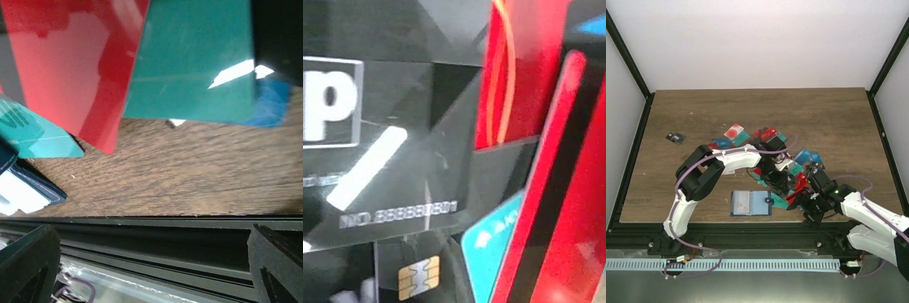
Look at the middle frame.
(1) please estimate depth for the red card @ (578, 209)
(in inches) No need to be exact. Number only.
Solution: 5
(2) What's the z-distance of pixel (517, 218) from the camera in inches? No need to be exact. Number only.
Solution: 4
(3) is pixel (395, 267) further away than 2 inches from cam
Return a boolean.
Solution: true
